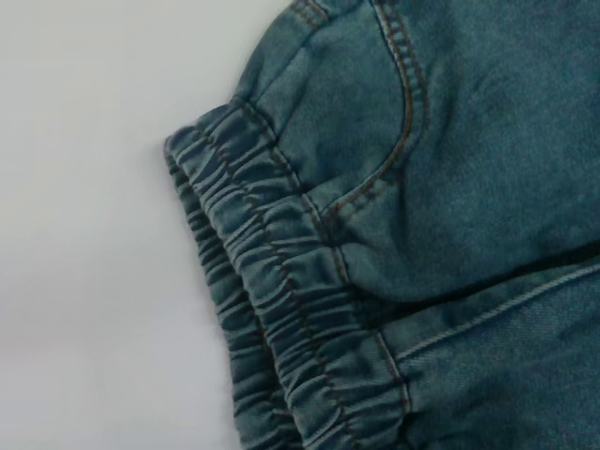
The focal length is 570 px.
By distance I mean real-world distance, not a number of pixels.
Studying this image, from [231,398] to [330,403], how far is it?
0.158ft

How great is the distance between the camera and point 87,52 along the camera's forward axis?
0.940ft

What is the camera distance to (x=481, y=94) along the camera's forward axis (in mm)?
257

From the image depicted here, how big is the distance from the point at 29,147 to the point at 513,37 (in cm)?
23.2

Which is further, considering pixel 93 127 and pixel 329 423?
pixel 93 127

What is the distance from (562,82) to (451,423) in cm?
15.7

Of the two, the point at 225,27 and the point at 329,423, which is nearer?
the point at 329,423

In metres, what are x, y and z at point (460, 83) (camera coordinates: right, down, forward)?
(0.075, -0.065, 0.259)

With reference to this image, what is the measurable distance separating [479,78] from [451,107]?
1.8 centimetres

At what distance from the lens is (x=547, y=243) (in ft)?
0.795

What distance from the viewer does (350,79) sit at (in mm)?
261

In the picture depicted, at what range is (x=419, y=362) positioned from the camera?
0.726 ft

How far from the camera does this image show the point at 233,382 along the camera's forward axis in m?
0.246

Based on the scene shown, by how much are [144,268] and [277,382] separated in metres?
0.080

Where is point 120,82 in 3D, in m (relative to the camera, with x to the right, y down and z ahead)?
(-0.085, -0.072, 0.282)

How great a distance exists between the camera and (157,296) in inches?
10.18

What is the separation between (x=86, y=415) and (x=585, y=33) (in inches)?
11.06

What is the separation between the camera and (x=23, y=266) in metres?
0.266

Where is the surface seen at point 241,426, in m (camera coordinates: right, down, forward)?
(-0.022, 0.083, 0.240)

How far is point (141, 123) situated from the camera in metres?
0.277

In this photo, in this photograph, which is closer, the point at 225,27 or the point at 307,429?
the point at 307,429
